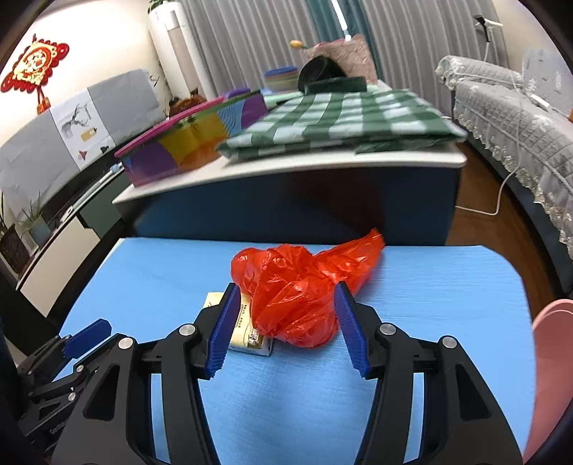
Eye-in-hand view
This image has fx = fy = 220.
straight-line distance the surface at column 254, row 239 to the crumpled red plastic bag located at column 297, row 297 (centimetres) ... 17
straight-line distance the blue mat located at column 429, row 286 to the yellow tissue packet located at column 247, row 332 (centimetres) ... 17
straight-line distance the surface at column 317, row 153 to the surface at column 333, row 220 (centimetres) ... 7
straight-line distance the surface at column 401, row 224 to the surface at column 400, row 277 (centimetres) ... 5
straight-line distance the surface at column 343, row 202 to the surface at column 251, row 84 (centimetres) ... 213
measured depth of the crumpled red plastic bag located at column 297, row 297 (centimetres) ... 13
